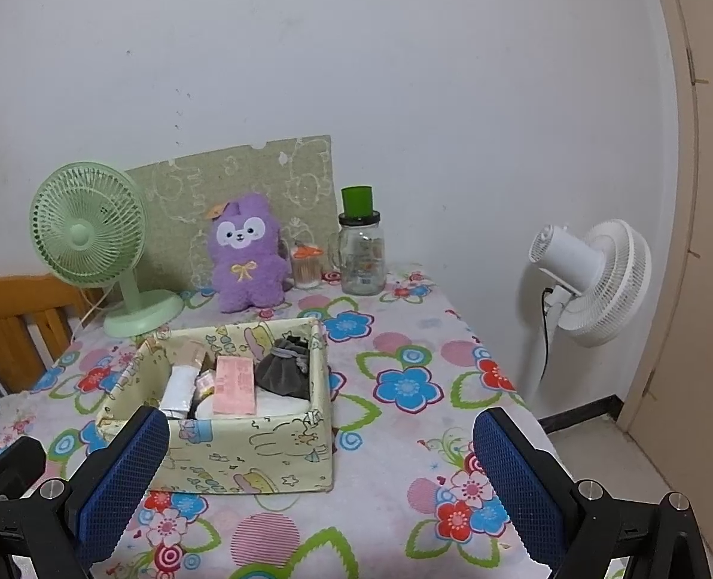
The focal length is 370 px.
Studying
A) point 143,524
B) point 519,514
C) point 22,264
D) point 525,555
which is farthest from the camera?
point 22,264

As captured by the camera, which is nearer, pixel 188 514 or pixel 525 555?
pixel 525 555

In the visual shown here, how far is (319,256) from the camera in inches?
26.72

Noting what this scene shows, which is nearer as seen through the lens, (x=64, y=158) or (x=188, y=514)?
(x=188, y=514)

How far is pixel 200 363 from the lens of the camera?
0.34 m

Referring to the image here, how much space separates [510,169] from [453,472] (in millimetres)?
678

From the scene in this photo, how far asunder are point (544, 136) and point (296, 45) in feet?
1.89

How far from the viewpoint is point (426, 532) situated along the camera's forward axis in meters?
0.24

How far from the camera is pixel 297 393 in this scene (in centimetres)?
34.2

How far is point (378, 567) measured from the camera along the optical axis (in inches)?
8.58

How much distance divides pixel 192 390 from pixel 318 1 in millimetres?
710

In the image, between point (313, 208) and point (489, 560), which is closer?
point (489, 560)

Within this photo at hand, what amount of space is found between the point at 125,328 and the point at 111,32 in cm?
62.0

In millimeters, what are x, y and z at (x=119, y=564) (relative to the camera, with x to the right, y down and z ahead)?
(-194, 233, 196)

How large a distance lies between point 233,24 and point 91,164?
386mm

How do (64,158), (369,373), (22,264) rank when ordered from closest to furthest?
(369,373), (64,158), (22,264)

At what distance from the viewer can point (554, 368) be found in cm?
102.7

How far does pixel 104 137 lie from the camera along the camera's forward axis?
582mm

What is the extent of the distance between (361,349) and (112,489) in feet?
1.44

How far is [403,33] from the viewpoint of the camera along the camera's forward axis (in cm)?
60.7

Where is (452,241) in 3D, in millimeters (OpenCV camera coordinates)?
(213, -107, 794)

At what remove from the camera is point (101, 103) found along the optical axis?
55.2cm

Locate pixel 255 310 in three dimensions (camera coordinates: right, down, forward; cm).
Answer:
(-17.7, 3.7, 62.7)
